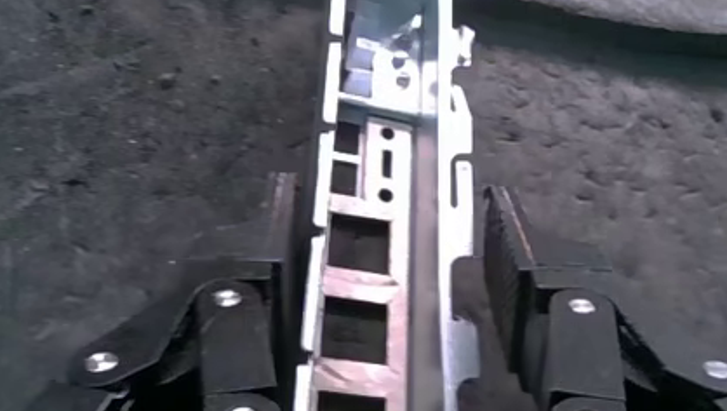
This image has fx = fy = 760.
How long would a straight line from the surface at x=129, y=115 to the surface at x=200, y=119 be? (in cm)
About 1.6 centimetres
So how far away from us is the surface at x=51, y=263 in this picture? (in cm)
About 15.4 centimetres
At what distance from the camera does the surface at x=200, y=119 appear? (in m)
About 0.181 metres
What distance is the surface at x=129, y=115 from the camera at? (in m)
About 0.176 metres
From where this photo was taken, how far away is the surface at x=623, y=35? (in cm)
About 23.6 centimetres
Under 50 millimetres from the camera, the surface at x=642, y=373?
No
